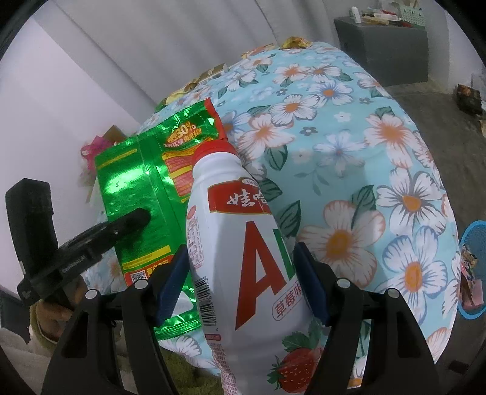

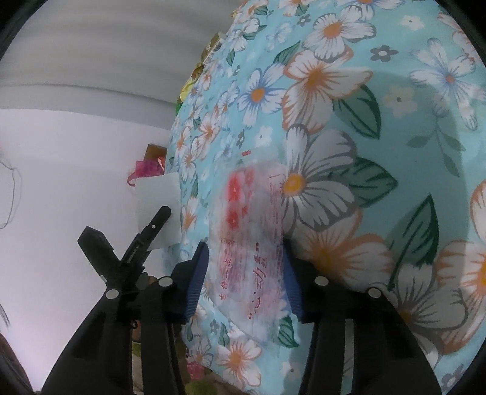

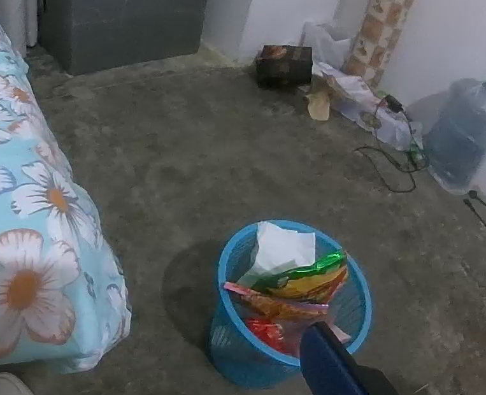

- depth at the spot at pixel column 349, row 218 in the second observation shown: 78 millimeters
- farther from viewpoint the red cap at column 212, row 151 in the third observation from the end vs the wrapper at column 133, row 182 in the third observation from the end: the wrapper
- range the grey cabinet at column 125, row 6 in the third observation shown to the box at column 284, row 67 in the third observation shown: 602 millimeters
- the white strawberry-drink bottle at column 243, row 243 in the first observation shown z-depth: 89 millimeters
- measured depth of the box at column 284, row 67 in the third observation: 1405 millimeters
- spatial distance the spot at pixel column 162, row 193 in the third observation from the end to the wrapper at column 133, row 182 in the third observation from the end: 38 millimeters
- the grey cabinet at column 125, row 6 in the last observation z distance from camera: 1159 millimeters
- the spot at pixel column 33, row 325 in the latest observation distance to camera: 165 millimeters
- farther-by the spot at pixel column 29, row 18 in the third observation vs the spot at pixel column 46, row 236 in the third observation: 982 millimeters
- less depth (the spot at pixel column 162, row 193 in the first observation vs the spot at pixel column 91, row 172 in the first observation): the spot at pixel column 162, row 193 in the first observation
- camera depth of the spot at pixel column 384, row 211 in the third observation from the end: 110 millimeters
